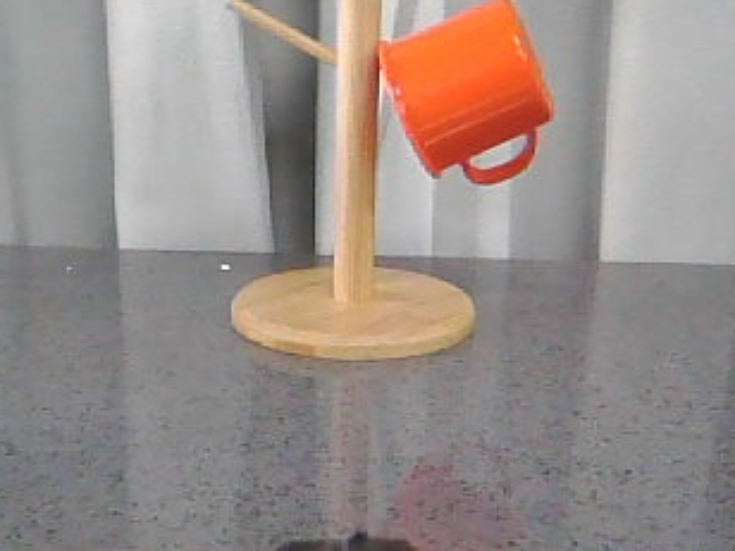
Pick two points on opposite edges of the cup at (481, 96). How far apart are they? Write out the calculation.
True size ≈ 7.0 cm
Endpoints: (405, 126), (543, 73)
Size in pixels = sqrt((543 - 405)^2 + (126 - 73)^2) = 148 px
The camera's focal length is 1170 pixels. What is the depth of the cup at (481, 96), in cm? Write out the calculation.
Distance = focal length * true size / size in pixels = 1170 * 7.0 / 148 = 55.3 cm
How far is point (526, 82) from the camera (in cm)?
55.7
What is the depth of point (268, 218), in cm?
76.8
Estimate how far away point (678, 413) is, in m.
0.52
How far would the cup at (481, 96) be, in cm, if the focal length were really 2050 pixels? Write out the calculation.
Distance = focal length * true size / size in pixels = 2050 * 7.0 / 148 = 97.0 cm
